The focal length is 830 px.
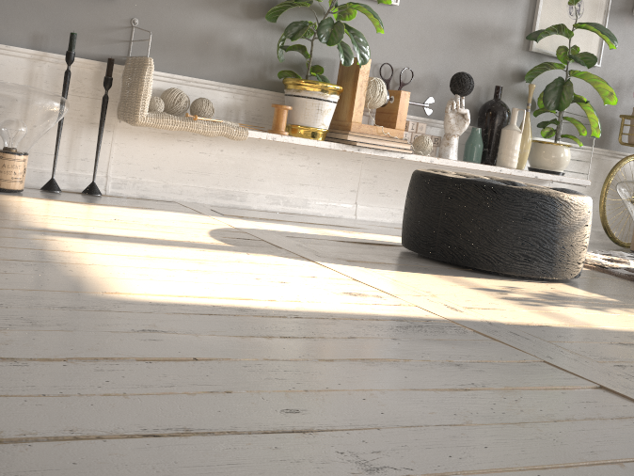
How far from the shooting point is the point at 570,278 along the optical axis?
322 cm

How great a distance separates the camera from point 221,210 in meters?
3.84

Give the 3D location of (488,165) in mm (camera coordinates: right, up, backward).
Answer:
(953, 408, -4652)

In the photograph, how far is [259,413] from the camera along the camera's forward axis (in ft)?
4.12

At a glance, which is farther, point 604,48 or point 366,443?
point 604,48

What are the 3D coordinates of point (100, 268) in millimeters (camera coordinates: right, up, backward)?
(-550, -77, -2106)

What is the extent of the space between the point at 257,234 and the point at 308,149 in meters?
1.18

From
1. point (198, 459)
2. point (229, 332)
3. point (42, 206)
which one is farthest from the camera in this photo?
point (42, 206)

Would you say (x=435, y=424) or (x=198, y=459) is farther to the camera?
(x=435, y=424)

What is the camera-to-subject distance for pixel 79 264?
2.11m

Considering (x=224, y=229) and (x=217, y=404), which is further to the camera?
(x=224, y=229)

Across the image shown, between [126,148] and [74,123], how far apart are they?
0.87ft

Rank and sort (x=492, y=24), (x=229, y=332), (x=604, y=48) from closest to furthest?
(x=229, y=332) → (x=492, y=24) → (x=604, y=48)

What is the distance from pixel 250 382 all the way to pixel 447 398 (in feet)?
1.17

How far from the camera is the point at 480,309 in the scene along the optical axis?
7.89 ft

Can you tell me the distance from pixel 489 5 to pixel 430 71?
55 cm

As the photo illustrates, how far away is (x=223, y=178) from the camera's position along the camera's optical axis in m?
4.08

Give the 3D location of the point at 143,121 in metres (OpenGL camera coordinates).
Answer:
(-0.74, 0.50, -3.51)

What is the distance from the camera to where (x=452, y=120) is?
4.47 m

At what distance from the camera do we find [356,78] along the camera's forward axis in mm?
4068

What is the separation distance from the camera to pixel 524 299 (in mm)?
2690

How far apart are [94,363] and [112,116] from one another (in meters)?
2.58

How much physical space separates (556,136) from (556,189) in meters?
1.69
